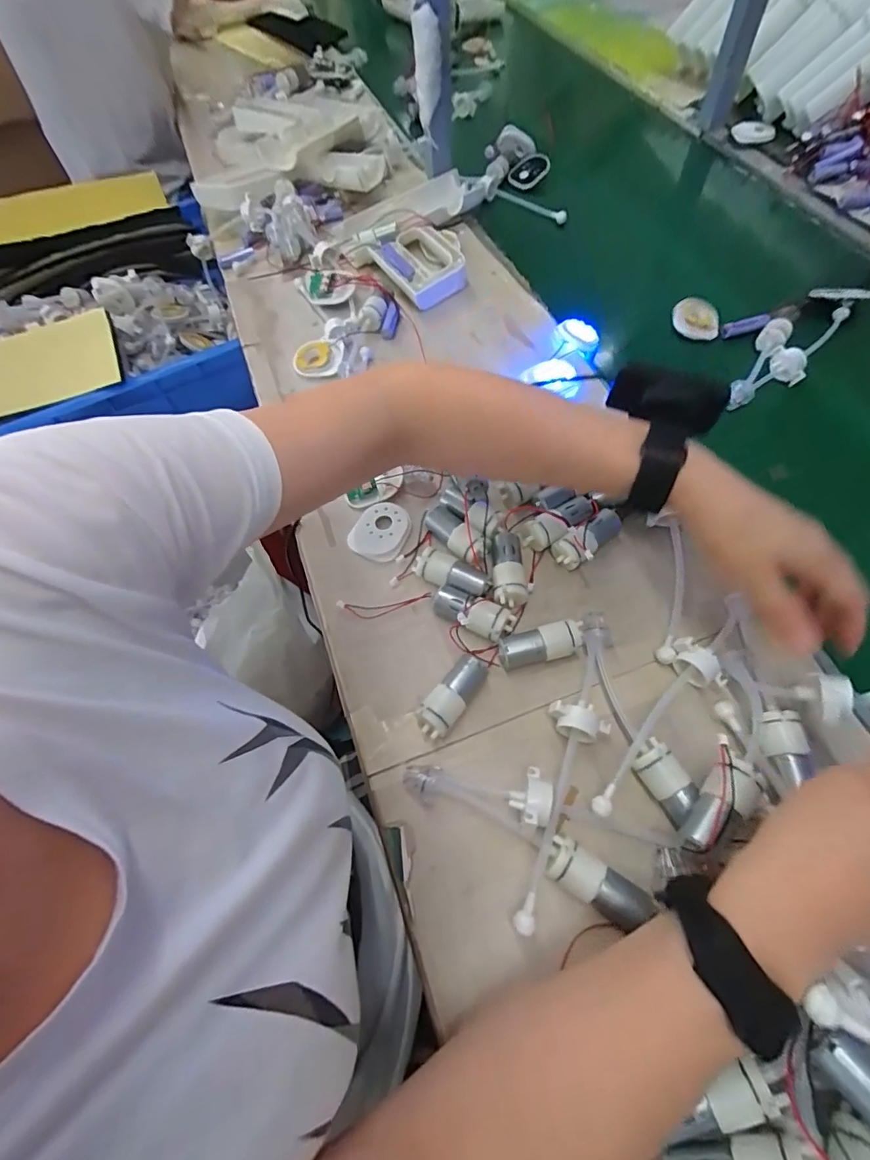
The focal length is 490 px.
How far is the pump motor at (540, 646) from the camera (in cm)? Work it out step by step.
Endpoints: (498, 656), (582, 634)
Actual size ≈ 6.6 cm
Apparent size = √((582 - 498)² + (656 - 634)²) = 87 px
Depth = focal length · actual size / apparent size = 490 · 6.6 / 87 = 37.2 cm
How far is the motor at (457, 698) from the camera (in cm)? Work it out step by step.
Endpoints: (482, 659), (424, 736)
Actual size ≈ 6.9 cm
Apparent size = √((482 - 424)² + (736 - 659)²) = 96 px
Depth = focal length · actual size / apparent size = 490 · 6.9 / 96 = 35.2 cm
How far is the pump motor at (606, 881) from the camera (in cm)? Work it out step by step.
Endpoints: (552, 847), (653, 917)
Actual size ≈ 7.4 cm
Apparent size = √((653 - 552)² + (917 - 847)²) = 123 px
Depth = focal length · actual size / apparent size = 490 · 7.4 / 123 = 29.5 cm
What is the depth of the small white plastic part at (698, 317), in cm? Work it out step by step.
Endpoints: (671, 319), (719, 319)
Actual size ≈ 5.4 cm
Apparent size = 719 - 671 = 48 px
Depth = focal length · actual size / apparent size = 490 · 5.4 / 48 = 55.1 cm
